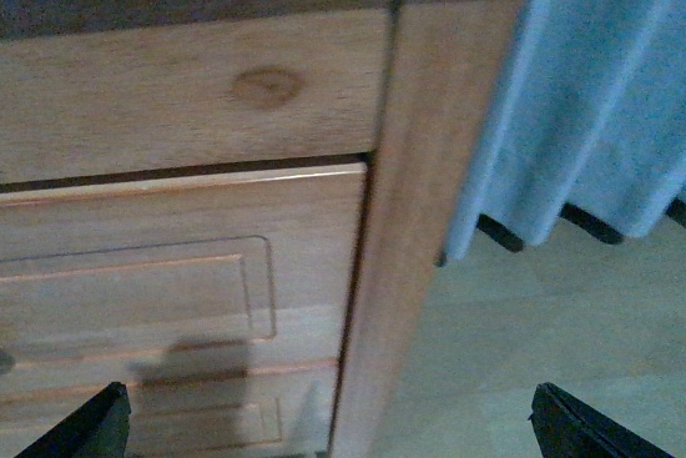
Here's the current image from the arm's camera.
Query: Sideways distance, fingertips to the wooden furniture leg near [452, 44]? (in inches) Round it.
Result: Just about 2 inches to the right.
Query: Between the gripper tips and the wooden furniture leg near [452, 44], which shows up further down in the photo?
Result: In the photo, the gripper tips appear further down.
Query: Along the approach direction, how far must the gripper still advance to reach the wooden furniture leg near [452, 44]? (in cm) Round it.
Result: That'd be 10 centimeters.
